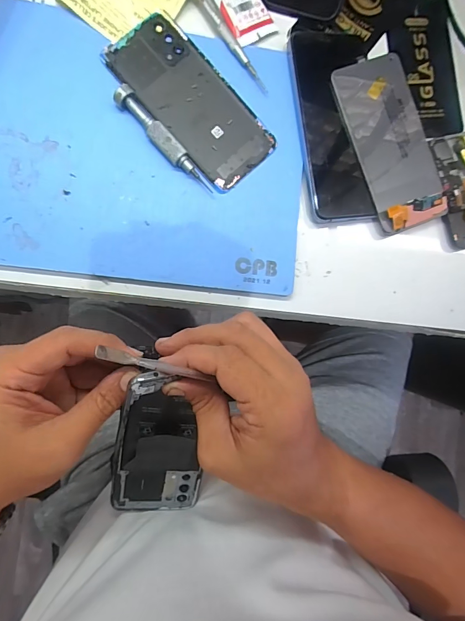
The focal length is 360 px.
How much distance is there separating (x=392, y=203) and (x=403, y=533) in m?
0.272

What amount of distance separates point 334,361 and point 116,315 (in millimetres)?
327

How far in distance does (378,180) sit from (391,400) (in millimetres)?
343

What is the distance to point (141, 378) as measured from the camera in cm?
22.6

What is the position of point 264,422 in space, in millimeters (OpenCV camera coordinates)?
(18, 63, 200)

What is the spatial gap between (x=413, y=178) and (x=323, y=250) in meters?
0.108

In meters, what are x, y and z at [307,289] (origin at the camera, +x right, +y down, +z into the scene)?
(0.069, -0.019, 0.326)

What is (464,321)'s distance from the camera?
1.144 feet

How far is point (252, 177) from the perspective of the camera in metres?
0.317

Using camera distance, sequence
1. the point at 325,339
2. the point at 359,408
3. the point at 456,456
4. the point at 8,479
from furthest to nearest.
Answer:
the point at 456,456 → the point at 325,339 → the point at 359,408 → the point at 8,479

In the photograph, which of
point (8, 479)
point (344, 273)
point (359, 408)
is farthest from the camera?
point (359, 408)

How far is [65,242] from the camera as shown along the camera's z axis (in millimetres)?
292

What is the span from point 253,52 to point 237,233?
0.167m

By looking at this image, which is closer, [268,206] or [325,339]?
[268,206]

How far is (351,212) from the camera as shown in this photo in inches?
12.84

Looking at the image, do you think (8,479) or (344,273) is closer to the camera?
(8,479)

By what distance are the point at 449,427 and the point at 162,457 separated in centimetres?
120.6

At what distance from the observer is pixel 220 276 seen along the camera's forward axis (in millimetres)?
308

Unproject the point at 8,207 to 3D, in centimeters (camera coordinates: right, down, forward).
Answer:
(-18.1, -8.3, 28.7)

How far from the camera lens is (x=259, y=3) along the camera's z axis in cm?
32.1

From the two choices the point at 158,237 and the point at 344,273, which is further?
the point at 344,273

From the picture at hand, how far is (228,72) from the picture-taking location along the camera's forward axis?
12.38 inches

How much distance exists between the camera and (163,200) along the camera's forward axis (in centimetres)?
30.4
